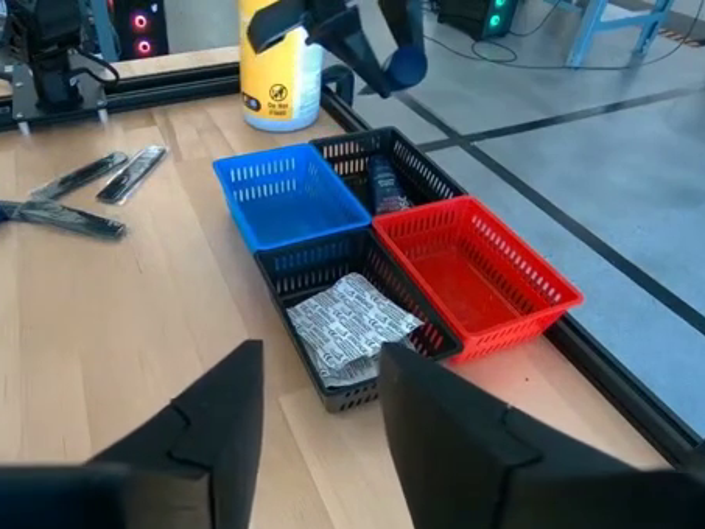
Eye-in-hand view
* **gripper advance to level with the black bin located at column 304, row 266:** 0.340 m.
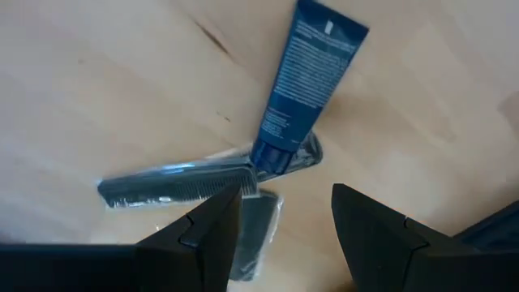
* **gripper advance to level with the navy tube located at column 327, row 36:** 0.066 m.
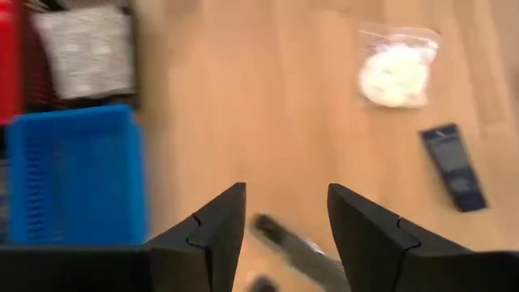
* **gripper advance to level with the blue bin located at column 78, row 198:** 0.160 m.
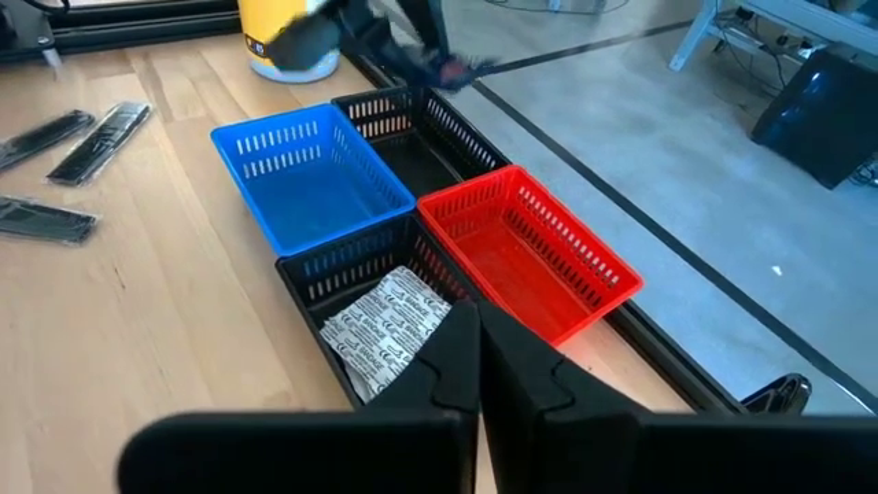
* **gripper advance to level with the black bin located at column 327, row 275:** 0.210 m.
